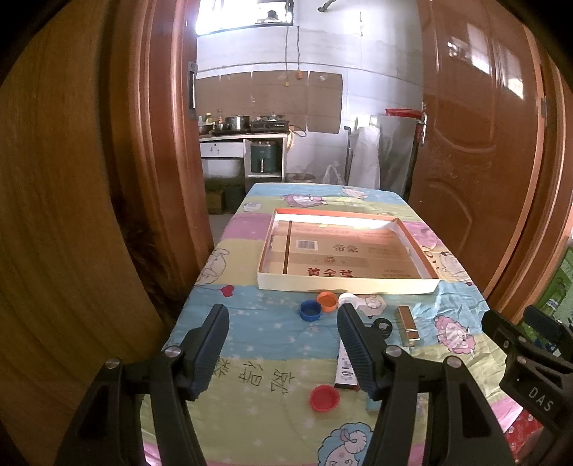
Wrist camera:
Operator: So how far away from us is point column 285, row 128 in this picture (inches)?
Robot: 61.1 in
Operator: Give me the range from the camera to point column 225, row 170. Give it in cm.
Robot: 199.2 cm
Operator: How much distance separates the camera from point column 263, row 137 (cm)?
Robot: 155.6 cm
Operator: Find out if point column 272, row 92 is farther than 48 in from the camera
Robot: yes
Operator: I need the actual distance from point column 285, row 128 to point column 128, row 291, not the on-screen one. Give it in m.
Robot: 1.698 m
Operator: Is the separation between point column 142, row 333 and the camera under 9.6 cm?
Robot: no
